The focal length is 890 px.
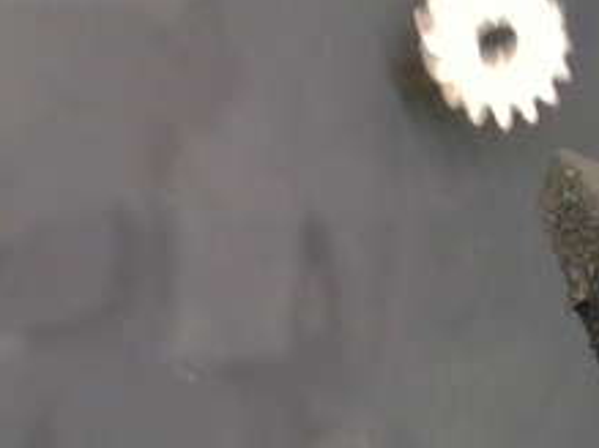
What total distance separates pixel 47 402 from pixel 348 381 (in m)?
0.091

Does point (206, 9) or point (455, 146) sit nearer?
point (206, 9)

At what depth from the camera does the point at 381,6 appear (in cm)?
27.9

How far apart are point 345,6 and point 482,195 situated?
72mm

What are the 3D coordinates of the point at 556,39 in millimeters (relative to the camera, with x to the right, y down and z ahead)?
(70, -52, 267)

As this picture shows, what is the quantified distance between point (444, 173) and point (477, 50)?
0.129 feet

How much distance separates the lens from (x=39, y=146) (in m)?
0.251

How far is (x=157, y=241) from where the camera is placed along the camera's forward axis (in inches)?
10.30

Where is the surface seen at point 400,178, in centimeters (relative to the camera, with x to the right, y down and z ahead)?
(2.9, -1.4, 28.2)

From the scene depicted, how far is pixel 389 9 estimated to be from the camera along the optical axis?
27.9cm

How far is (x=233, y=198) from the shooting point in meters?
0.268

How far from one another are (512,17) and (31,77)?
0.451ft

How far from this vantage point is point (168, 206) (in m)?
0.262

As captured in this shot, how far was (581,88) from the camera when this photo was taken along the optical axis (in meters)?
0.297

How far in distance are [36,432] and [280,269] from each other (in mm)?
87

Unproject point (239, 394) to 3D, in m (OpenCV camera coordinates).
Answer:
(-0.019, 0.051, 0.270)

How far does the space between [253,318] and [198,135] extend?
5.7 cm

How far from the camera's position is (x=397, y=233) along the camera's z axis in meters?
0.282

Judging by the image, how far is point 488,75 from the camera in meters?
0.261
